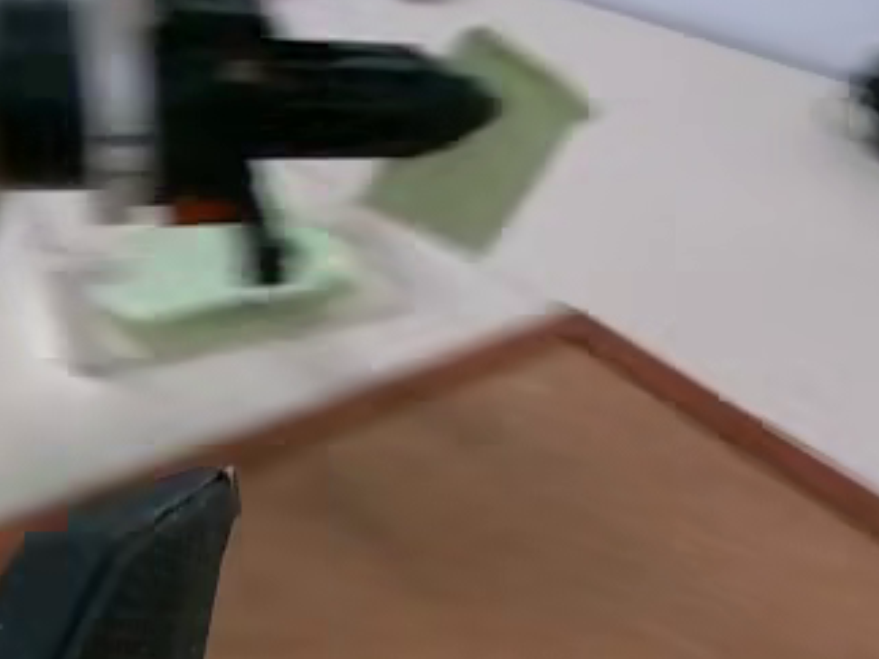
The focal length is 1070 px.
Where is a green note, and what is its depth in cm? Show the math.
Location: (481, 147)
Edges: (429, 231), (535, 57)
Apparent span = sqrt((535 - 429)^2 + (231 - 57)^2) = 204 px
Real span ≈ 6.4 cm
Depth = focal length * real span / apparent span = 1070 * 6.4 / 204 = 33.6 cm
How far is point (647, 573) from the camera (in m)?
0.313
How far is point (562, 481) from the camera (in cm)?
34.7
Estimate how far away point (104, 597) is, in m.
0.070
